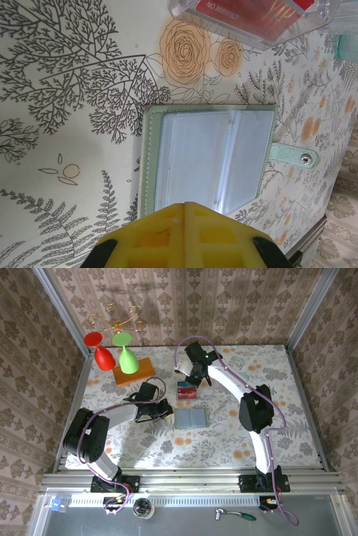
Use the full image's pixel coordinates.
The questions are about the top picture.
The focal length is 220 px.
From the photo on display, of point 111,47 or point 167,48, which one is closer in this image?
point 111,47

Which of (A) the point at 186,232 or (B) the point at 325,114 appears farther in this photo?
(B) the point at 325,114

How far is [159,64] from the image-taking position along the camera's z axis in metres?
0.120

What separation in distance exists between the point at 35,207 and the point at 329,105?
41.2 centimetres

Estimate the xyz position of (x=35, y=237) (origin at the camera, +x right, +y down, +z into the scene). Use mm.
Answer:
(-67, 48, 100)

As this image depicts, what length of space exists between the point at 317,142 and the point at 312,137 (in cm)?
3.9

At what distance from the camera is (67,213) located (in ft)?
0.352

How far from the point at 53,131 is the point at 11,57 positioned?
1.23 inches

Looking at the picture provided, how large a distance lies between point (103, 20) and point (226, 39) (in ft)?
0.287

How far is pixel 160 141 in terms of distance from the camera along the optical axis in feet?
0.419

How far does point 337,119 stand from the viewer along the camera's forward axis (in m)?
0.419

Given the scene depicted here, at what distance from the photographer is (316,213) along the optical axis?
20.72 inches

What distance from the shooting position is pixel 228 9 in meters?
0.123

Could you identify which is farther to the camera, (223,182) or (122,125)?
(223,182)

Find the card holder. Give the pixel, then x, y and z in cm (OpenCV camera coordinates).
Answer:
(212, 157), at (2.4, 1.7, 16.3)

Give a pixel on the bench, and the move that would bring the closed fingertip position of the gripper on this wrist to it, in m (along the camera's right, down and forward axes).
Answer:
[68, 168], offset (-0.055, -0.018, 0.008)

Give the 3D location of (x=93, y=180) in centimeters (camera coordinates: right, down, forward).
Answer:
(-4.5, 2.4, 11.2)

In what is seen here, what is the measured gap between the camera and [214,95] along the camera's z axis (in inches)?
6.21

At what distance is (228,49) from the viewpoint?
155 mm
